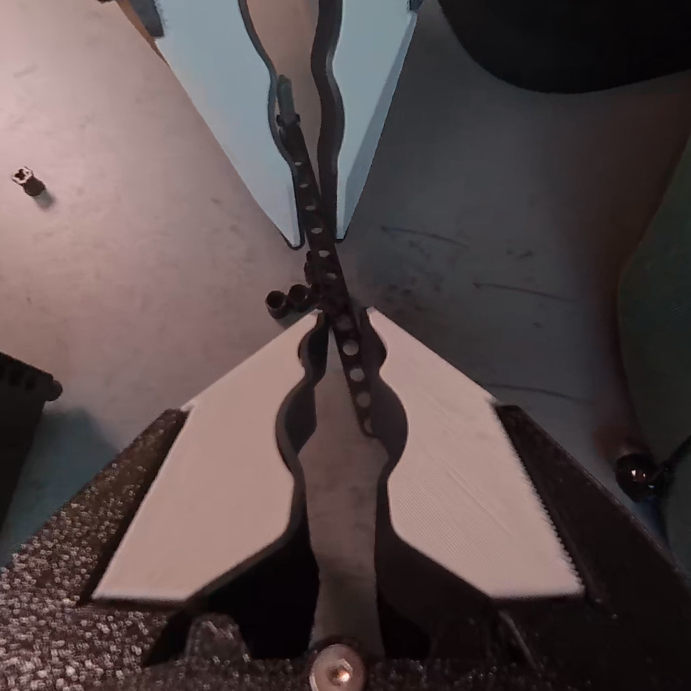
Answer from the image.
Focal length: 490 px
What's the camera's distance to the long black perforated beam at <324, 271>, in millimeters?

Approximately 153 millimeters

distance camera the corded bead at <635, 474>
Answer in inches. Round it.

Approximately 6 inches

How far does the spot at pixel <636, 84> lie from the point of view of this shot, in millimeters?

Approximately 209 millimeters

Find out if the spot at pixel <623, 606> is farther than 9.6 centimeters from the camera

No

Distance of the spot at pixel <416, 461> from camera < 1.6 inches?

No

